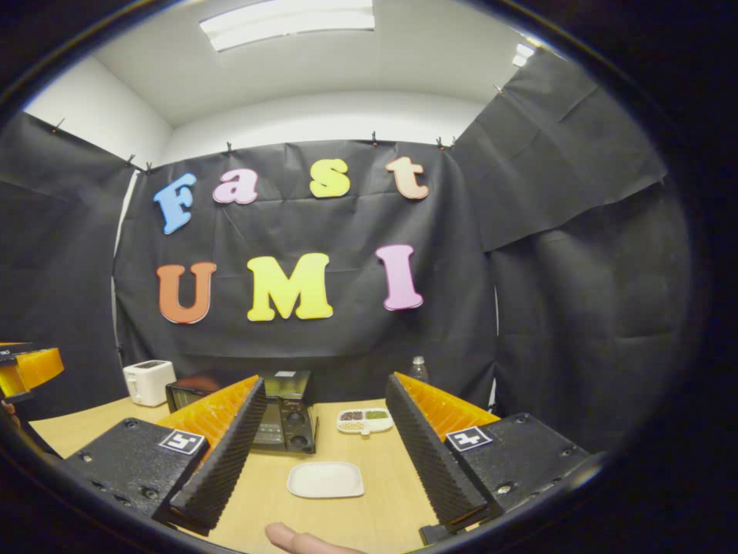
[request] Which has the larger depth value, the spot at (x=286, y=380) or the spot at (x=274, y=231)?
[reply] the spot at (x=274, y=231)
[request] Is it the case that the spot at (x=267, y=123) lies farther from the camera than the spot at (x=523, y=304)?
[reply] yes
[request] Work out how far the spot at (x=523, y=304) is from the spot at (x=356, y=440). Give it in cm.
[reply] 82.2 centimetres
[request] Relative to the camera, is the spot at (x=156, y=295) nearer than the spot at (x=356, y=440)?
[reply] no
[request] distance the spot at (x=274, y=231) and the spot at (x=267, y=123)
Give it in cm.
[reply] 98.5 centimetres
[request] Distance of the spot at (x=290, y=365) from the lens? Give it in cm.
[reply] 88.6 centimetres
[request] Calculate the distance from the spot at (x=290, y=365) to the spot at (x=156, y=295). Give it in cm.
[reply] 68.8 centimetres
